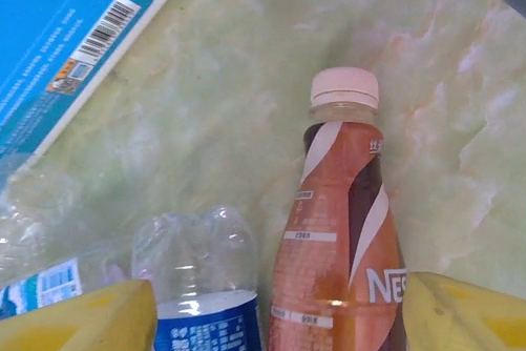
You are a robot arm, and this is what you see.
Would rotating the camera to the left push the orange-labelled bottle at pixel (x=342, y=229) further from the centre of view? Answer: yes
With y growing downward, would a filter keeping objects whose y is greater than the y of the orange-labelled bottle at pixel (x=342, y=229) keep the blue-labelled bottle at pixel (x=201, y=324)? Answer: yes
After a quarter turn clockwise, is the orange-labelled bottle at pixel (x=342, y=229) above or below the blue-labelled bottle at pixel (x=201, y=324)? Answer: below
